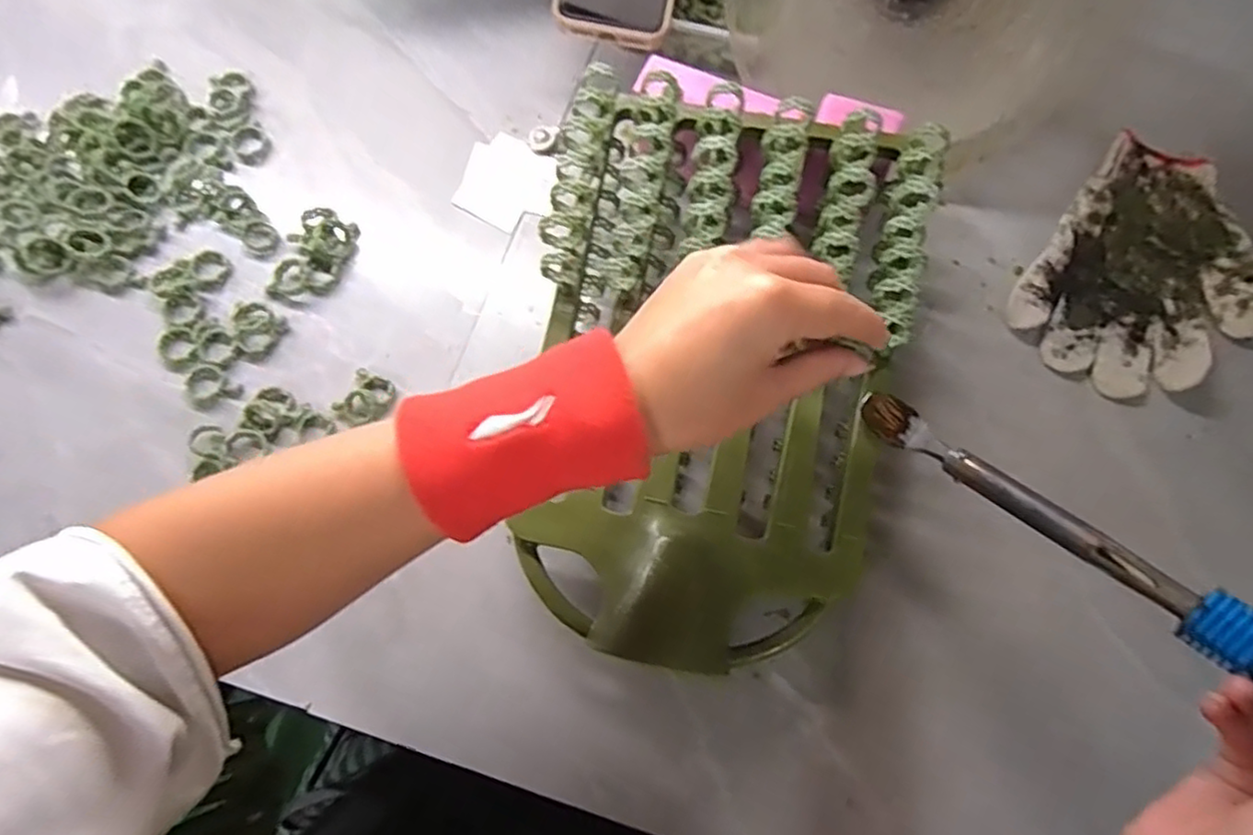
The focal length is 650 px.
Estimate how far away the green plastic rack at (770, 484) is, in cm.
36.2
